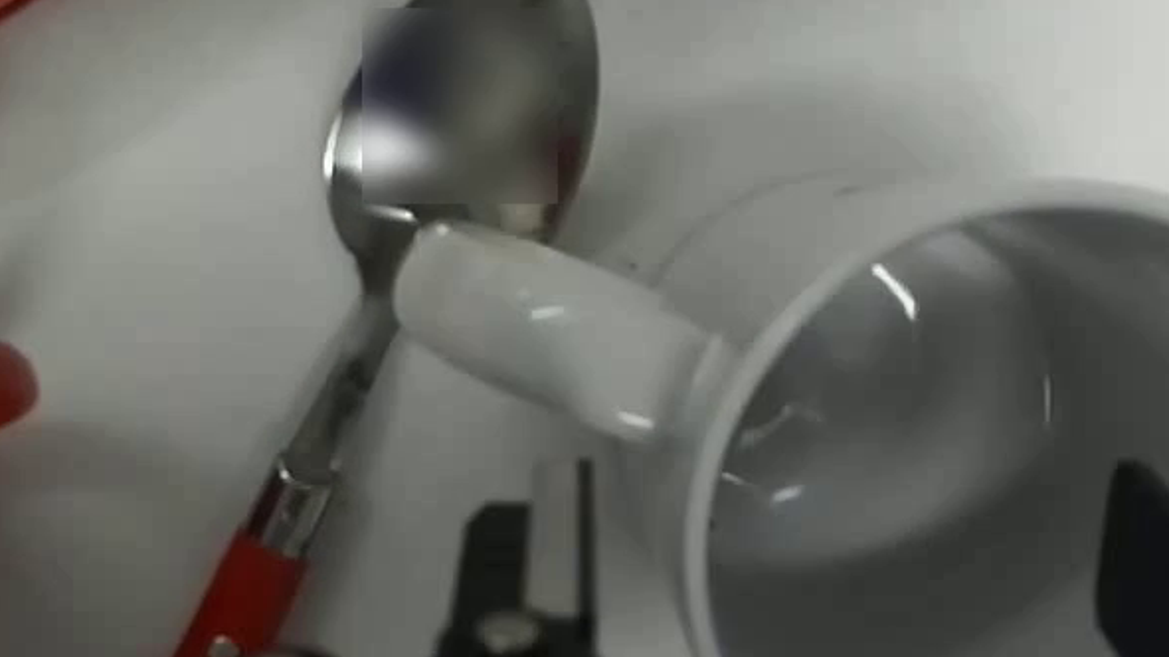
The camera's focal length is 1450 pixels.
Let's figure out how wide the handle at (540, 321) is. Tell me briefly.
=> The handle at (540, 321) has a width of 1.8 centimeters.
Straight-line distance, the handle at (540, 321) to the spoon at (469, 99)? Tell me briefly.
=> Going straight from the handle at (540, 321) to the spoon at (469, 99) covers 6.2 centimeters.
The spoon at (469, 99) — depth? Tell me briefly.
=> From where the picture was taken, the spoon at (469, 99) is about 22.6 centimeters away.
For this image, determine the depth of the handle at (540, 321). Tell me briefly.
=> Along the camera's viewing axis, the handle at (540, 321) is 17.7 centimeters out.
